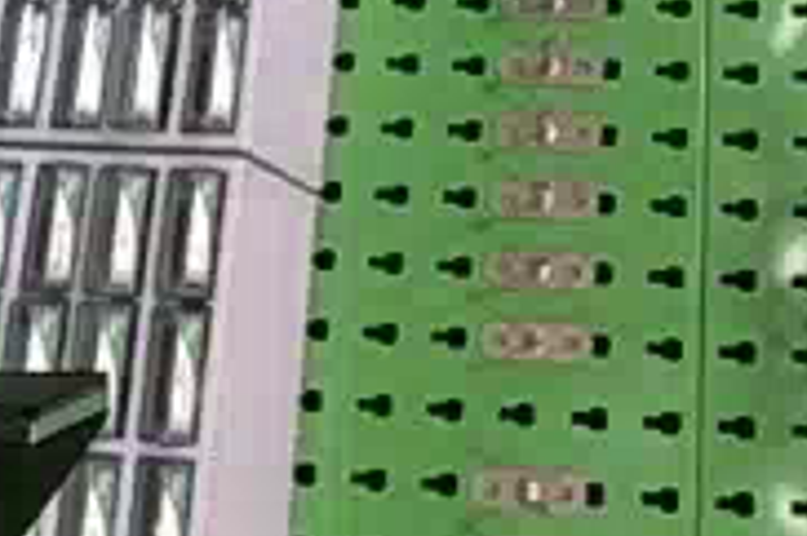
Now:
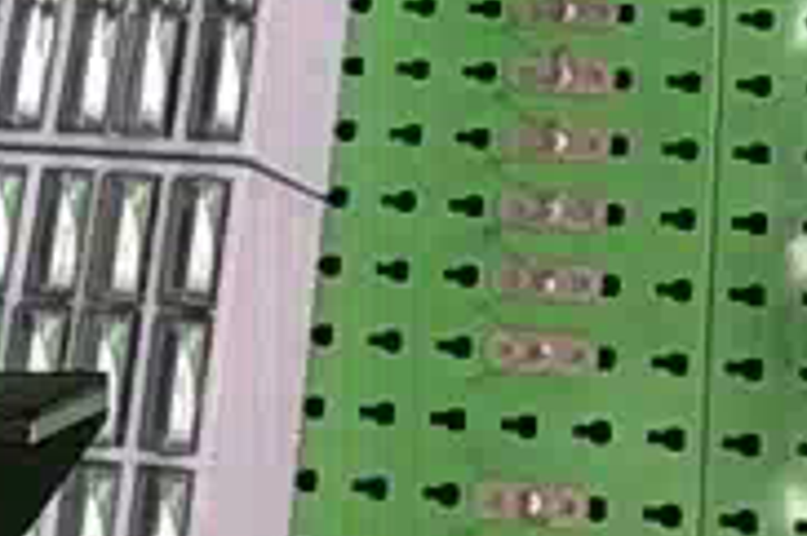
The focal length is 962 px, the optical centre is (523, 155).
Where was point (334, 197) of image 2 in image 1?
[328, 191]
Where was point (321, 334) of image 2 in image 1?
[317, 328]
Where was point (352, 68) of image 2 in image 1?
[343, 64]
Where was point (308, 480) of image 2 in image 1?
[306, 473]
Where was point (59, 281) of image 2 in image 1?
[56, 276]
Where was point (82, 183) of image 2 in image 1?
[77, 179]
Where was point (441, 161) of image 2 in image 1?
[433, 154]
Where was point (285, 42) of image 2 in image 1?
[277, 38]
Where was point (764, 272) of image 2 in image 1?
[755, 257]
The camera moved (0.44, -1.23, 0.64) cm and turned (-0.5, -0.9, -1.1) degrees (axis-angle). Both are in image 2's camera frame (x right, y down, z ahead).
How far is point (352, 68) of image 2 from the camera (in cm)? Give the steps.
Same point in image 1: (343, 64)
Lens distortion: small
Corrected for the turn = (343, 64) rotated by (0.5, 0.9, 1.1) degrees = (360, 53)
Shift in y = 53 - 68 = -15 px
Pixels from centre = 53 - 155 = -102 px
Depth = (focal length * move down - pixels from centre * move ahead) / shift = (962 * (-1.23) - (-102) * 0.64) / (-15) = (-1183.26 - (-65.28)) / (-15) = -1117.98 / (-15) = 74.5 cm
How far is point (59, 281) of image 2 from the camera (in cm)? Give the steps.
Same point in image 1: (56, 276)
Lens distortion: small
Corrected for the turn = (56, 276) rotated by (0.5, 0.9, 1.1) degrees = (73, 258)
Shift in y = 258 - 281 = -23 px
Pixels from centre = 258 - 155 = 103 px
Depth = (focal length * move down - pixels from centre * move ahead) / shift = (962 * (-1.23) - 103 * 0.64) / (-23) = (-1183.26 - 65.92) / (-23) = -1249.18 / (-23) = 54.3 cm
